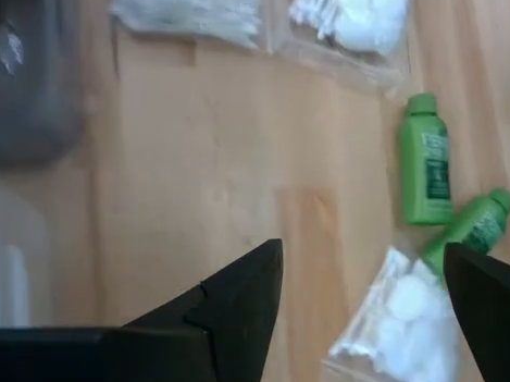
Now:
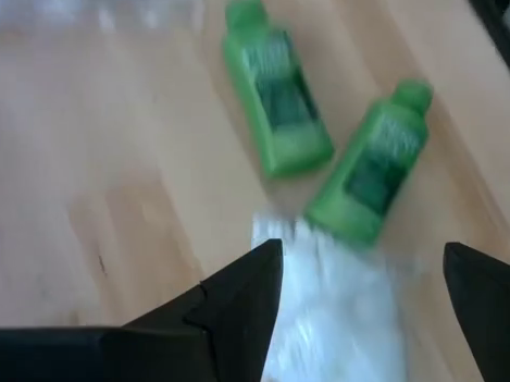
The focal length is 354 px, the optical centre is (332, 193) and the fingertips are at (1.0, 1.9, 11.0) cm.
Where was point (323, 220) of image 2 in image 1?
[435, 266]
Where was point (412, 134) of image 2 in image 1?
[498, 226]
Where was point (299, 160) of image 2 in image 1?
[434, 221]
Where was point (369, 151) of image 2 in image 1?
[474, 229]
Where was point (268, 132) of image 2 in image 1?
[421, 195]
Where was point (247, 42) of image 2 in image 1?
[428, 129]
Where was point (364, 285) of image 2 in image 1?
[445, 318]
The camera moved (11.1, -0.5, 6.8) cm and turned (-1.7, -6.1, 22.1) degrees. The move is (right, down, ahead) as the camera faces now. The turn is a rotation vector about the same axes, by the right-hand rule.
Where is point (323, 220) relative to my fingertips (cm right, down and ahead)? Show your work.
In image 1: (435, 266)
Lens distortion: small
Without the rotation = (435, 266) rotated by (1.7, 6.1, -22.1) degrees = (495, 205)
Disparity in x = 495 - 323 = 172 px
Pixels from centre = 495 - 332 = 163 px
Depth = (focal length × move right - pixels from centre × move ahead) / disparity = (354 × 11.1 - 163 × 6.8) / 172 = (3929.4 - 1108.4) / 172 = 2821 / 172 = 16.4 cm
Right of the camera = (x - centre x) × depth / focal length = (323 - 332) × 16.4 / 354 = -0.4 cm
Down from the camera = (y - centre y) × depth / focal length = (220 - 193) × 16.4 / 354 = 1.3 cm
Offset = (right, down, depth) - fingertips = (-0.4, 1.3, 16.4) - (1.0, 1.9, 11.0) = (-1.4, -0.6, 5.4) cm
Between the fingers? no
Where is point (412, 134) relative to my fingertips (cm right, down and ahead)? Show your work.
In image 1: (498, 226)
Lens distortion: small
Without the rotation = (498, 226) rotated by (1.7, 6.1, -22.1) degrees = (544, 141)
Disparity in x = 544 - 412 = 132 px
Pixels from centre = 544 - 332 = 212 px
Depth = (focal length × move right - pixels from centre × move ahead) / disparity = (354 × 11.1 - 212 × 6.8) / 132 = (3929.4 - 1441.6) / 132 = 2487.8 / 132 = 18.8 cm
Right of the camera = (x - centre x) × depth / focal length = (412 - 332) × 18.8 / 354 = 4.2 cm
Down from the camera = (y - centre y) × depth / focal length = (134 - 193) × 18.8 / 354 = -3.1 cm
Offset = (right, down, depth) - fingertips = (4.2, -3.1, 18.8) - (1.0, 1.9, 11.0) = (3.2, -5.0, 7.8) cm
Between the fingers? no
